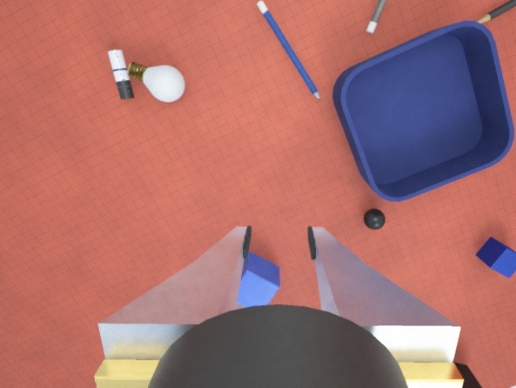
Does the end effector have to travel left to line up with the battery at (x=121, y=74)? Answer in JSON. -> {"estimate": true}
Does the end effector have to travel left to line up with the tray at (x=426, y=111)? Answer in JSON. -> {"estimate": false}
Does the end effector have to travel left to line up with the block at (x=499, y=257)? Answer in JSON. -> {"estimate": false}
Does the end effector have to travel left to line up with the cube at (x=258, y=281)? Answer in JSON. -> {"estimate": true}
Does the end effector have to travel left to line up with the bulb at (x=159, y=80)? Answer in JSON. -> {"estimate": true}
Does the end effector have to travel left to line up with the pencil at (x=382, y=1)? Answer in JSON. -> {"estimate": false}
